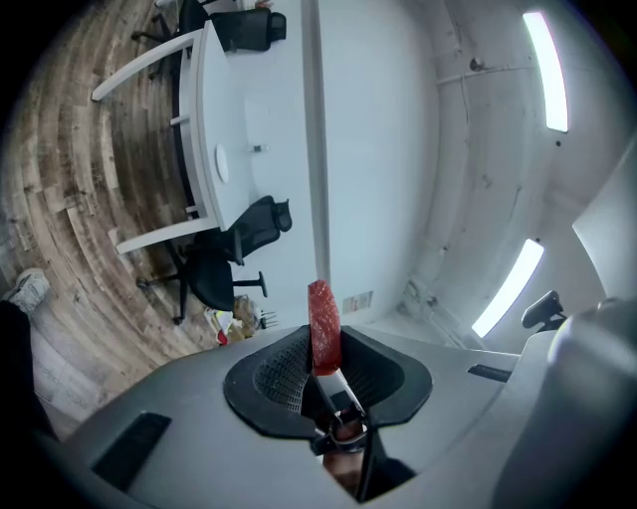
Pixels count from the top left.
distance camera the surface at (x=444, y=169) 1.53 m
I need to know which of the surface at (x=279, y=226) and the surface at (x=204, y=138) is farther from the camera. the surface at (x=279, y=226)
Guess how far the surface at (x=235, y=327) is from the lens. 1.59 m
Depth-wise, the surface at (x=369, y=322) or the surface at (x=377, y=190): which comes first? the surface at (x=377, y=190)
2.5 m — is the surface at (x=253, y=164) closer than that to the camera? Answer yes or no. yes
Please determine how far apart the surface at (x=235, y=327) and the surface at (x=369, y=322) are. 2.61 m
